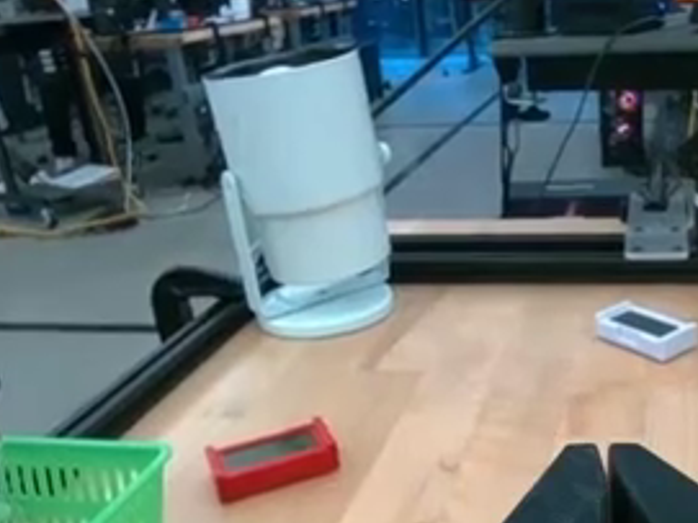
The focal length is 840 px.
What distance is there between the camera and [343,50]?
58.4 centimetres

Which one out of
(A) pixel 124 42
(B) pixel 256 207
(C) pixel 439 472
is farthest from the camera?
(A) pixel 124 42

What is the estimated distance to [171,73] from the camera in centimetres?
439.6

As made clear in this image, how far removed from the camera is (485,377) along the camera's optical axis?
1.680 ft

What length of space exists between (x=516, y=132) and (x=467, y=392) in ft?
2.57

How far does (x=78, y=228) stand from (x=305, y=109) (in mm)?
3703

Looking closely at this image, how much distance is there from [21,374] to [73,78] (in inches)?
77.61

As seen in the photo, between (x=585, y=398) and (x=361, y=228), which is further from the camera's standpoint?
(x=361, y=228)

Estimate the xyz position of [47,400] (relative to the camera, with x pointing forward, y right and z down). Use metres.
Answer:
(2.495, -0.815, 0.392)

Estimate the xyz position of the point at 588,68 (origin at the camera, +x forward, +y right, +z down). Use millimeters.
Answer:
(1017, 297, -240)

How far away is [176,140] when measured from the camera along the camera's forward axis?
4505mm

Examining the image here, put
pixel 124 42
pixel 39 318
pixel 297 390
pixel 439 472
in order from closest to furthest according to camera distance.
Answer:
pixel 439 472 < pixel 297 390 < pixel 39 318 < pixel 124 42

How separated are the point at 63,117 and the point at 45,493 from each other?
415.3 centimetres

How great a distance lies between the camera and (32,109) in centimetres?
428.0

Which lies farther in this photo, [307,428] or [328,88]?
[328,88]

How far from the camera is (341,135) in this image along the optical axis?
0.58 meters

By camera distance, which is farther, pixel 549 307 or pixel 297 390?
pixel 549 307

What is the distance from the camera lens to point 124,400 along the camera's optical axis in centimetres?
52.3

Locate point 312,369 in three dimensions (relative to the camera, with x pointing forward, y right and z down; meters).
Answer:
(0.556, -0.021, 0.071)

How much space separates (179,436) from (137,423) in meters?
0.04

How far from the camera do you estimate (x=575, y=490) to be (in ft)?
0.28

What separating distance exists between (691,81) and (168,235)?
3184mm

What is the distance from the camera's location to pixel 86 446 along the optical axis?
38.0 cm
